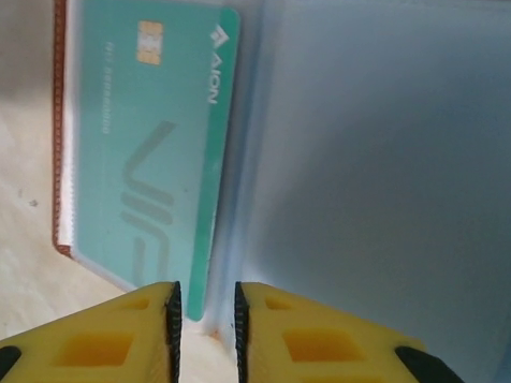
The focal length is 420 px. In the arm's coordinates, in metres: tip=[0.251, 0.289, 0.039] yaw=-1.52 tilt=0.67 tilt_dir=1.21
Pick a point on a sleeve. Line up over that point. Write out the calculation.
Sleeve: at (378, 160)
Where the gripper would land: (249, 270)
Offset right in the image ~ 0.030 m
Offset up in the image ~ 0.033 m
Image right, in the arm's axes = (cos(yaw), sin(yaw)) = (cos(-1.52), sin(-1.52)) = (0.051, -0.999)
Image up, in the arm's axes = (-sin(yaw), cos(yaw)) = (0.999, 0.051)
Move = offset right * image right + offset up * image up = 0.030 * (0.051, -0.999) + 0.033 * (0.999, 0.051) = (0.034, -0.028) m
New position = tip + move = (0.251, 0.289) + (0.034, -0.028) = (0.285, 0.261) m
Length of the move = sqrt(0.034**2 + (-0.028)**2) = 0.044 m
Lined up before moving (within 0.02 m)? 0.044 >= 0.02, so no
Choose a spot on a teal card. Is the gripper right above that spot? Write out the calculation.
Teal card: at (147, 160)
Where the gripper would land: (249, 270)
Offset right in the image ~ -0.032 m
Offset up in the image ~ 0.025 m
Image right, in the arm's axes = (cos(yaw), sin(yaw)) = (cos(-1.52), sin(-1.52)) = (0.051, -0.999)
Image up, in the arm's axes = (-sin(yaw), cos(yaw)) = (0.999, 0.051)
Move = offset right * image right + offset up * image up = -0.032 * (0.051, -0.999) + 0.025 * (0.999, 0.051) = (0.023, 0.033) m
New position = tip + move = (0.251, 0.289) + (0.023, 0.033) = (0.274, 0.322) m
Length of the move = sqrt(0.023**2 + 0.033**2) = 0.040 m
Lined up (within 0.02 m)? 0.040 >= 0.02, so no
